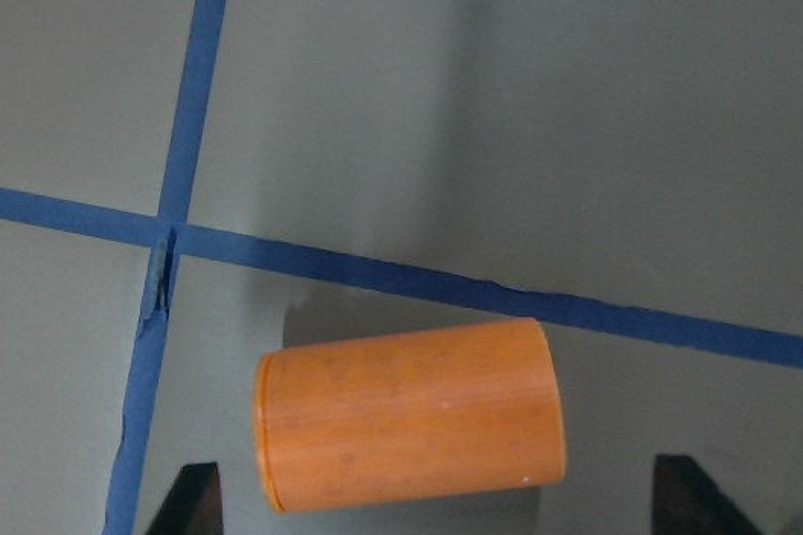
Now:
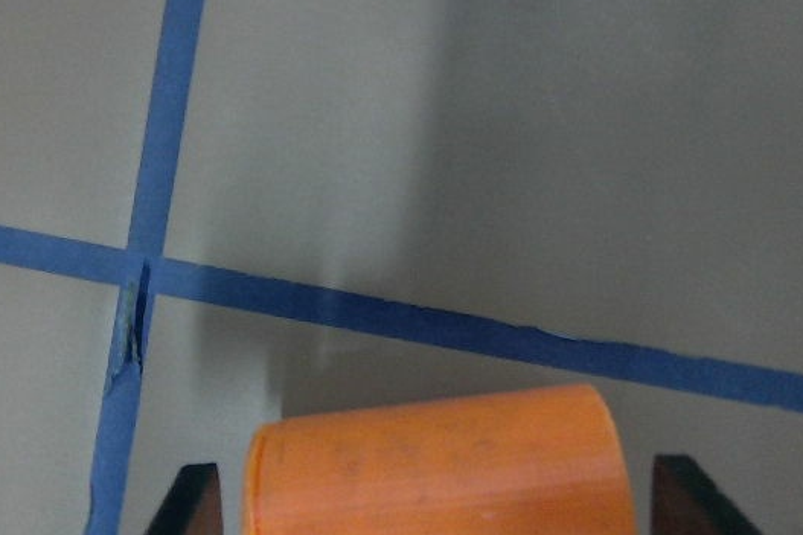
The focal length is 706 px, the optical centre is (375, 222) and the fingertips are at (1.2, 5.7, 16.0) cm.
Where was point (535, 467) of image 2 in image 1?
[485, 373]
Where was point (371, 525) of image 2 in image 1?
[354, 415]
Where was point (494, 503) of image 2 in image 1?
[452, 398]
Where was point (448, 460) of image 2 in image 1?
[415, 366]
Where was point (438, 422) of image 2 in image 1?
[408, 341]
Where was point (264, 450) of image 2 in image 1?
[270, 364]
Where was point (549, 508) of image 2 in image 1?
[495, 405]
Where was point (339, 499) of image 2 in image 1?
[329, 397]
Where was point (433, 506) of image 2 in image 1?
[403, 400]
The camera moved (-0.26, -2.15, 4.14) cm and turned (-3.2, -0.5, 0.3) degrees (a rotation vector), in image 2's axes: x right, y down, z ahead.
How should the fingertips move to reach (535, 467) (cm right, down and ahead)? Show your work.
Match in image 1: (485, 373)
Lens distortion: small
With the camera's turn undone = (485, 373) rotated by (3.2, 0.5, -0.3) degrees = (491, 332)
Disparity in y = 332 - 467 = -135 px
Pixels from centre = 332 - 222 = 110 px
Depth = (focal length * move down - pixels from centre * move ahead) / disparity = (706 * (-2.15) - 110 * 4.14) / (-135) = (-1517.9 - 455.4) / (-135) = -1973.3 / (-135) = 14.6 cm
Right of the camera = (x - centre x) * depth / focal length = (535 - 375) * 14.6 / 706 = 3.3 cm
Down from the camera = (y - centre y) * depth / focal length = (467 - 222) * 14.6 / 706 = 5.1 cm
Offset = (right, down, depth) - fingertips = (3.3, 5.1, 14.6) - (1.2, 5.7, 16.0) = (2.1, -0.6, -1.4) cm
Between the fingers? maybe
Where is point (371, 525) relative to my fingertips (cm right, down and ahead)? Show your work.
Match in image 1: (354, 415)
Lens distortion: small
With the camera's turn undone = (354, 415) rotated by (3.2, 0.5, -0.3) degrees = (361, 373)
Disparity in y = 373 - 525 = -152 px
Pixels from centre = 373 - 222 = 151 px
Depth = (focal length * move down - pixels from centre * move ahead) / disparity = (706 * (-2.15) - 151 * 4.14) / (-152) = (-1517.9 - 625.14) / (-152) = -2143.04 / (-152) = 14.1 cm
Right of the camera = (x - centre x) * depth / focal length = (371 - 375) * 14.1 / 706 = -0.1 cm
Down from the camera = (y - centre y) * depth / focal length = (525 - 222) * 14.1 / 706 = 6.1 cm
Offset = (right, down, depth) - fingertips = (-0.1, 6.1, 14.1) - (1.2, 5.7, 16.0) = (-1.3, 0.4, -1.9) cm
Between the fingers? yes
